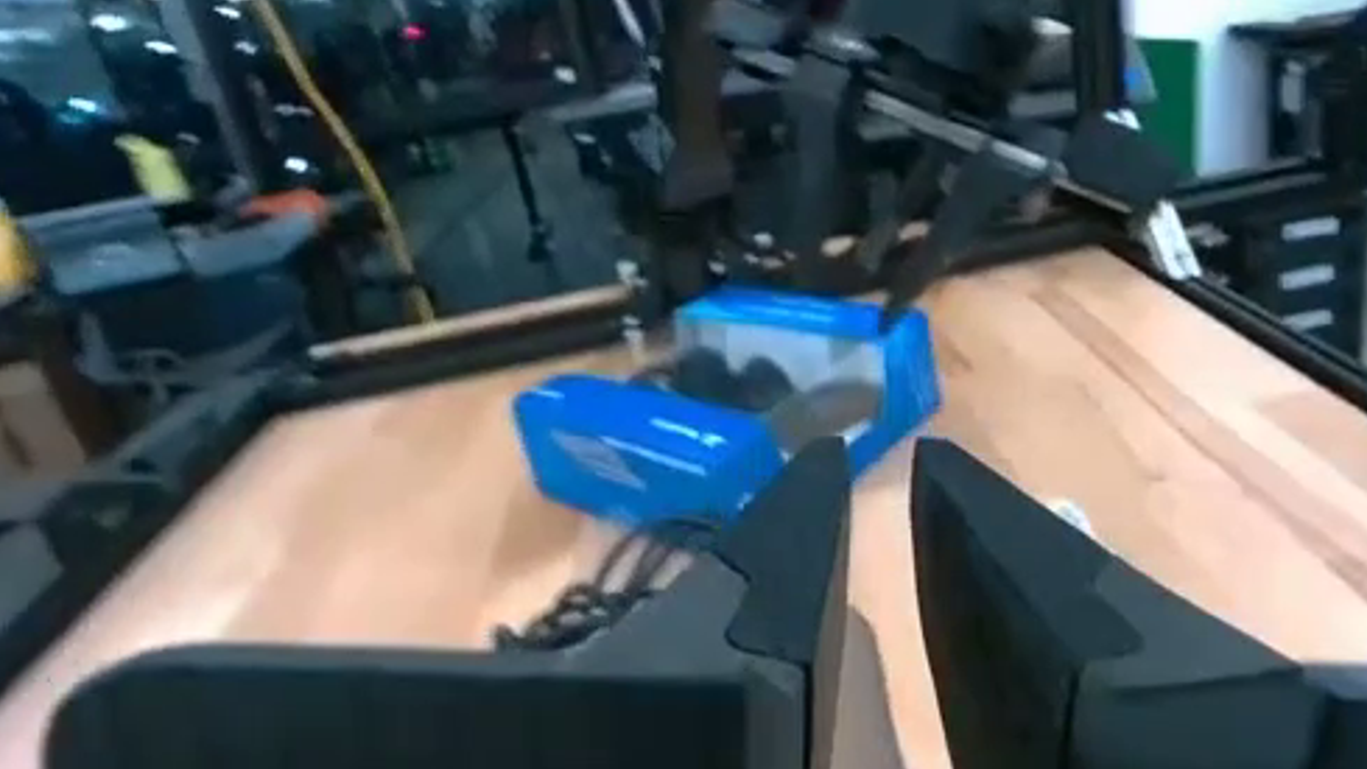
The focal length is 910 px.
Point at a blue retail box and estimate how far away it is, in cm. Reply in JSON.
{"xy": [641, 454], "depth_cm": 46.1}
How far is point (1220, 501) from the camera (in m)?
0.43
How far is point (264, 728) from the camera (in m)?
0.04
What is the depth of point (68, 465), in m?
2.97
